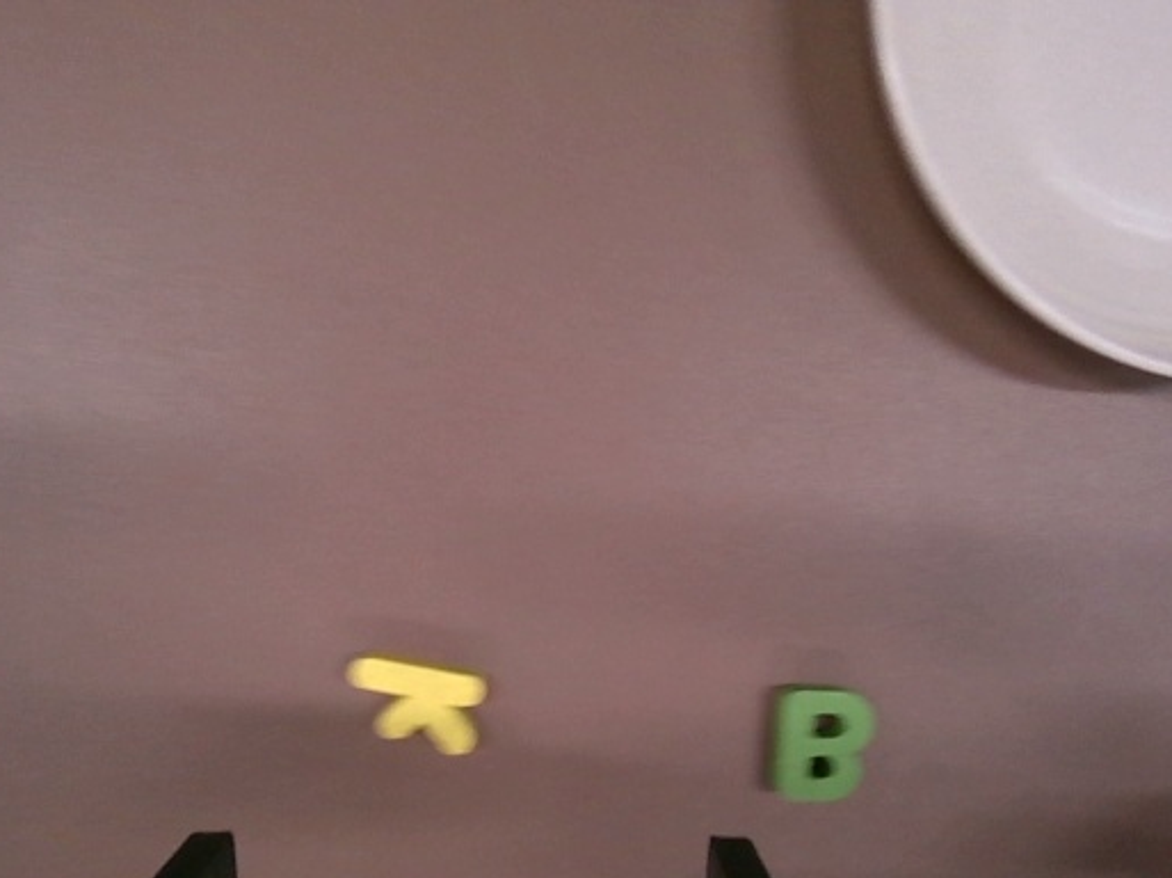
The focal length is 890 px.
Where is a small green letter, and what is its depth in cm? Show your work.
Location: (821, 725)
Edges: (819, 801), (825, 689)
Span in pixels = √((825 - 819)² + (801 - 689)²) = 112 px
Physical span ≈ 3.1 cm
Distance from the camera = focal length × physical span / span in pixels = 890 × 3.1 / 112 = 24.6 cm
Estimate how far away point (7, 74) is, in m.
0.217
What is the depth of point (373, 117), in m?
0.223
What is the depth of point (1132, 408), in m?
0.243
